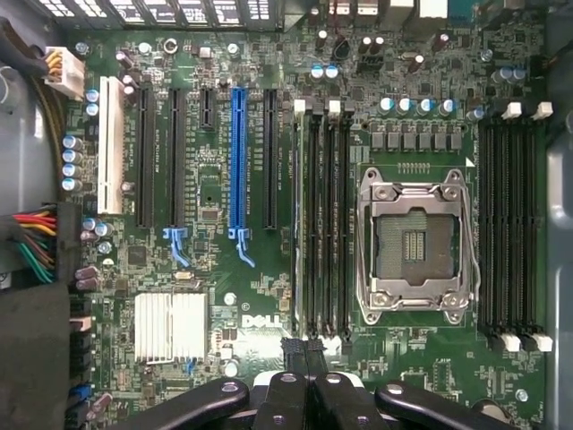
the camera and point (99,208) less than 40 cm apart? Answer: yes
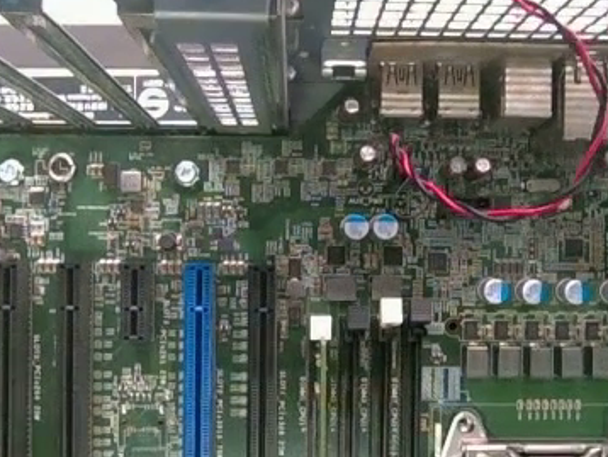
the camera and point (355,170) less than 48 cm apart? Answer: yes
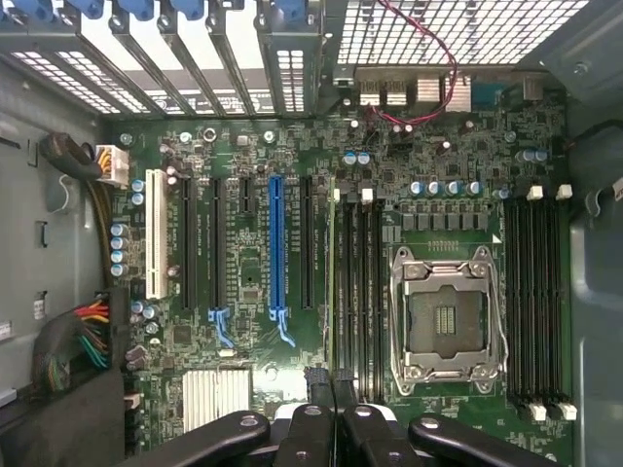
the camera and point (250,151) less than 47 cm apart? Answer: yes
